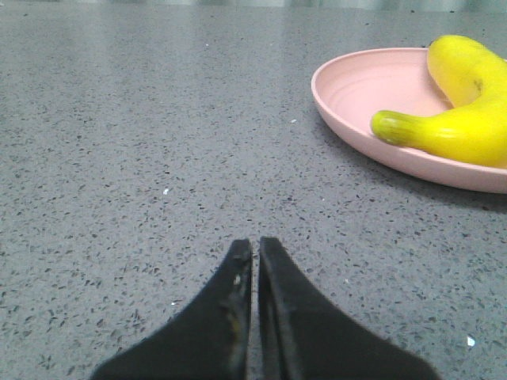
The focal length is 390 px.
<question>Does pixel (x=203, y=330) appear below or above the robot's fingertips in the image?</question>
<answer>Below.</answer>
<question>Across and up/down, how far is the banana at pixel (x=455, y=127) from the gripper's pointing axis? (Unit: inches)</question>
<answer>4.1 to the right, 0.9 up</answer>
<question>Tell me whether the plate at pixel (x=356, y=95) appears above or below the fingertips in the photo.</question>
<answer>Above.</answer>
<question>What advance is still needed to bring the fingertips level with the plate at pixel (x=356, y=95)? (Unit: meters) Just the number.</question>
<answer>0.216</answer>
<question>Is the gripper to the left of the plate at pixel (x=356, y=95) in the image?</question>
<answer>Yes.</answer>
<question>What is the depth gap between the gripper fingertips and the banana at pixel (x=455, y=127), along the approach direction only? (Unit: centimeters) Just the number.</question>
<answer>9.8</answer>
